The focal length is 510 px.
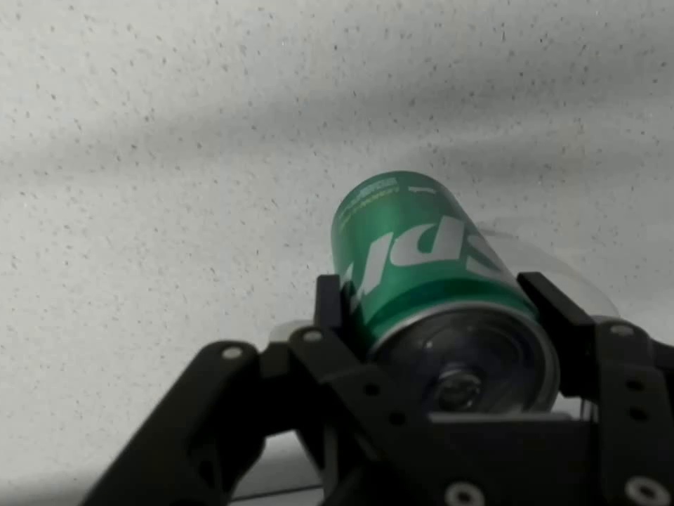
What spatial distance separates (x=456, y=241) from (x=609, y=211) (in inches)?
11.00

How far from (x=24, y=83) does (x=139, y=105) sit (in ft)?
0.202

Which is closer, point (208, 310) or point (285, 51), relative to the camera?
point (285, 51)

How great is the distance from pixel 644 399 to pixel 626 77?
300mm

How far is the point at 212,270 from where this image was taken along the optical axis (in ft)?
1.213

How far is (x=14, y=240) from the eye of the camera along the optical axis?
34.0 cm

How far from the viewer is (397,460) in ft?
0.249

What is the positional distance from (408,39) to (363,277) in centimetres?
19.8

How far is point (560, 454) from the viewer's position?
8.6 cm

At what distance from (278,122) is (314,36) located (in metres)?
0.055

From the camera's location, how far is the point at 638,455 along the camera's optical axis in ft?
0.249

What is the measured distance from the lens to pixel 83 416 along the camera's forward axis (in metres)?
0.434

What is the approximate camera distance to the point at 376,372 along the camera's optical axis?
9.9cm

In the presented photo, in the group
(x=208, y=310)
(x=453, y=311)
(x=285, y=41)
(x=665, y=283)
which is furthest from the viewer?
(x=665, y=283)

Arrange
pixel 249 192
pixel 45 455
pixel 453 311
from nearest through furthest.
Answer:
pixel 453 311
pixel 249 192
pixel 45 455

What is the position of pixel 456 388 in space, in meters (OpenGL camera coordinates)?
(0.033, -0.037, -0.140)

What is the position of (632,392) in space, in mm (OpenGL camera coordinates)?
(53, -25, -92)

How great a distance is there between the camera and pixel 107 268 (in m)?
0.360

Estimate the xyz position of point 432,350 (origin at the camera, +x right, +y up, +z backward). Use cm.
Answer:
(2.5, -2.6, -13.5)

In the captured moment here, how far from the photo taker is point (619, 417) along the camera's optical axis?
8.5cm

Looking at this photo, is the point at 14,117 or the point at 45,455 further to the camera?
the point at 45,455

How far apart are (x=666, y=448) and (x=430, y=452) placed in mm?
36
